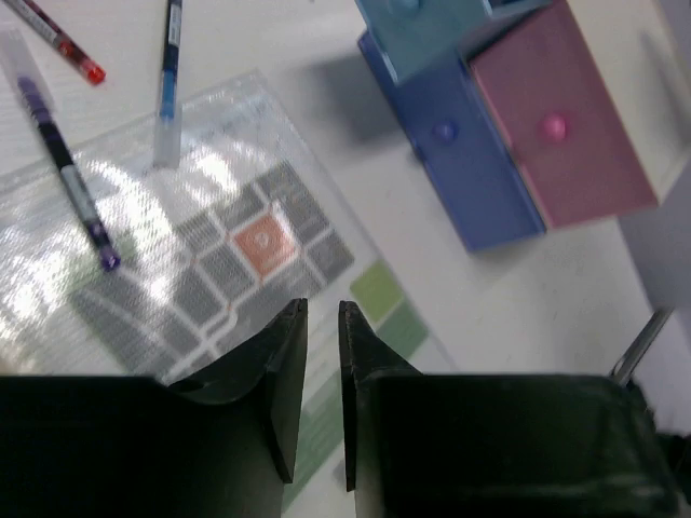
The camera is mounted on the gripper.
Give me the range from the camera to the red pen at pixel (87, 69).
Answer:
9.8 inches
left or right for the blue pen at pixel (168, 126)
Answer:
Left
Determine the axial distance between the fingertips and the pink drawer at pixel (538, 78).
Answer:
8.2 inches
